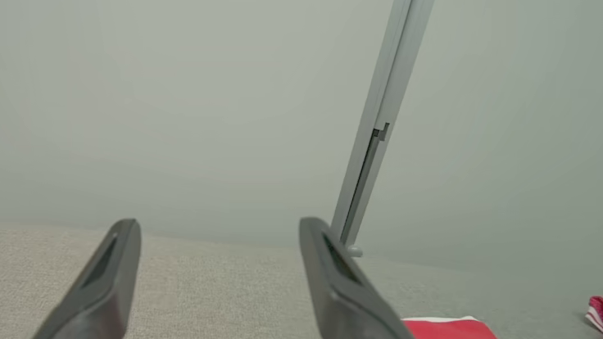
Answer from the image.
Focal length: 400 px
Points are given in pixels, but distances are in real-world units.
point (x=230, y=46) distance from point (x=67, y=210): 43.5 cm
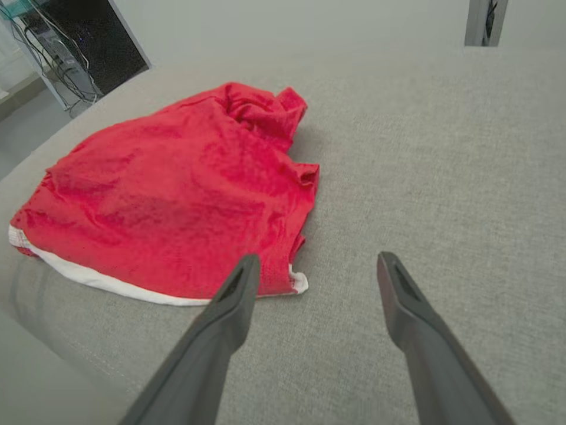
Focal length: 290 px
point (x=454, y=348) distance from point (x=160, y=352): 20.0 cm
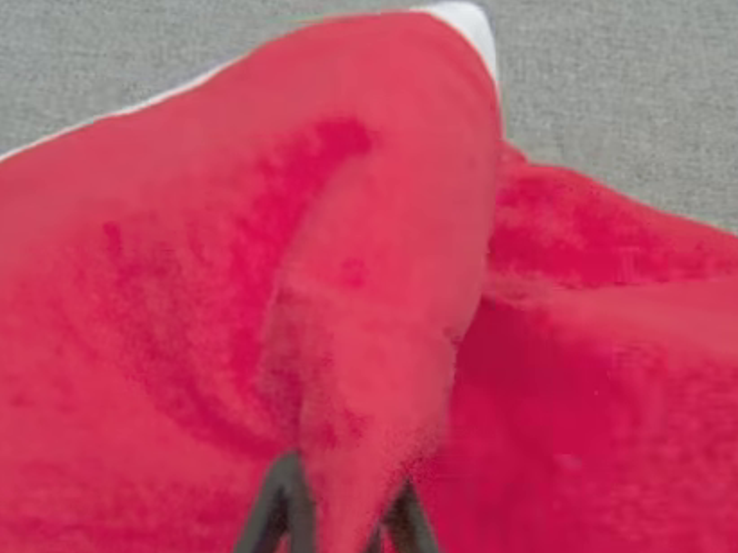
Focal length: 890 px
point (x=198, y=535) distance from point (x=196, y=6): 21.1 cm
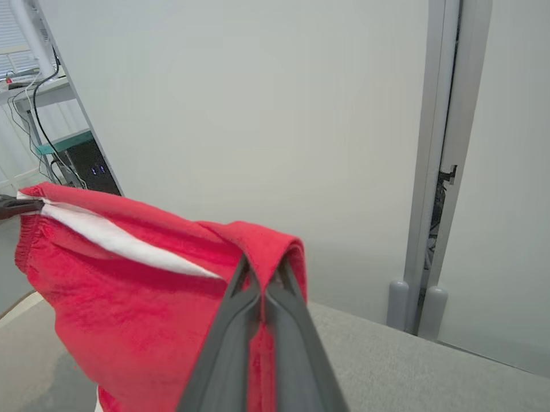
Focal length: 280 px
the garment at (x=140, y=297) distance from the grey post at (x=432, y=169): 48.2 cm
